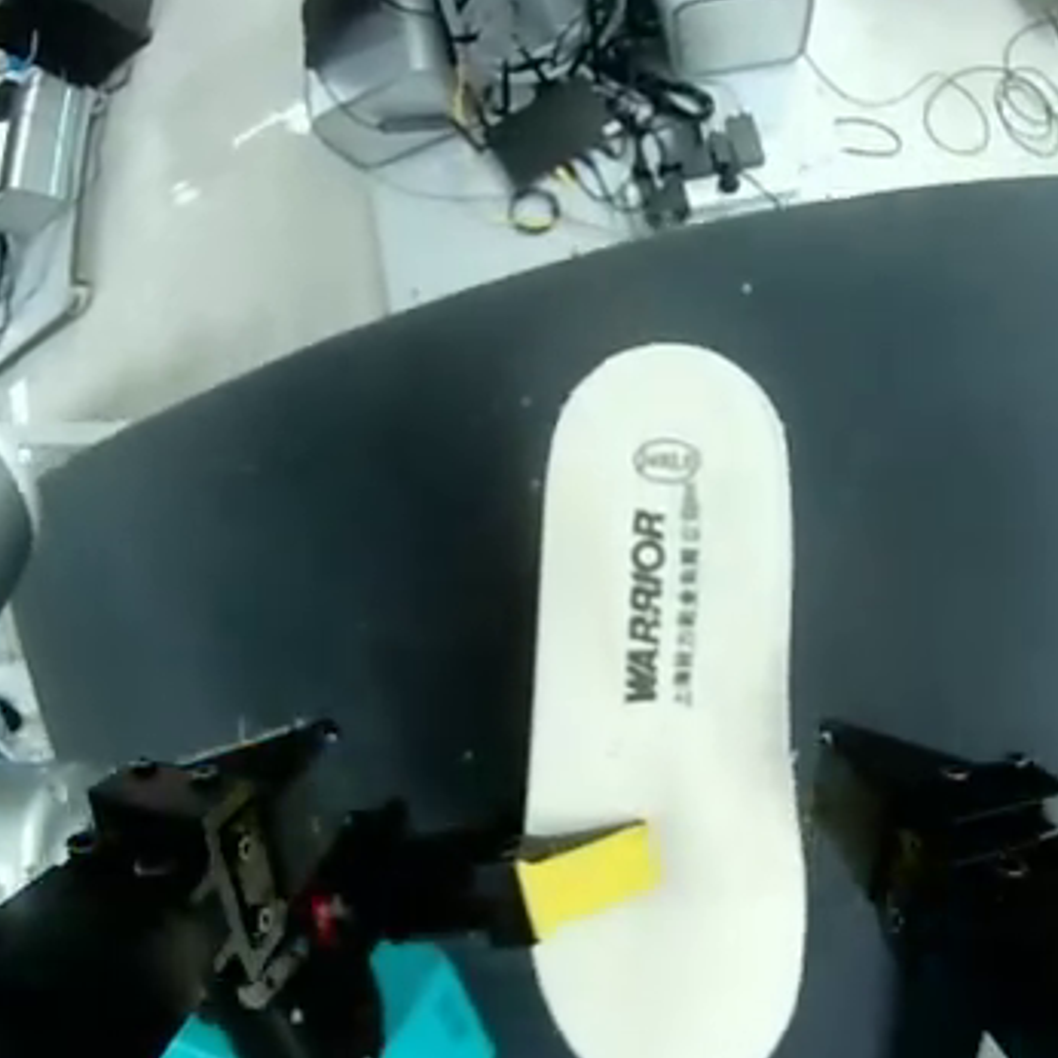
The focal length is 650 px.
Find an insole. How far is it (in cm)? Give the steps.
Location: (668, 509)
Opposite edges: (532, 729), (786, 720)
Size in pixels = √((786 − 532)² + (729 − 720)²) = 254 px
Actual size ≈ 6.9 cm
Depth = focal length × actual size / size in pixels = 650 × 6.9 / 254 = 17.7 cm
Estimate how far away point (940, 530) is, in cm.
29.0
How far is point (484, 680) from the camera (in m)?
0.342
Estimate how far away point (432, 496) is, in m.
0.338
